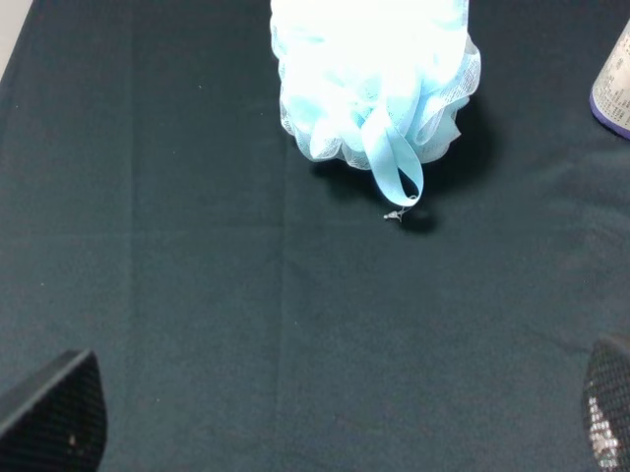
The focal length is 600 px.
Using depth, how far is the spot at x=368, y=243 from the spot at x=299, y=63? Answer in cm. Going straight from the spot at x=368, y=243 to the spot at x=299, y=63 covers 12.6 cm.
What is the distance between the camera and the pouf @ x=374, y=83? Answer in cm. Seen from the camera, the pouf @ x=374, y=83 lies at a depth of 37.2 cm.
How much greater is the camera distance to the spot at x=37, y=85 than to the spot at x=399, y=147? Answer in cm. Relative to the camera, the spot at x=37, y=85 is deeper than the spot at x=399, y=147 by 9.8 cm.
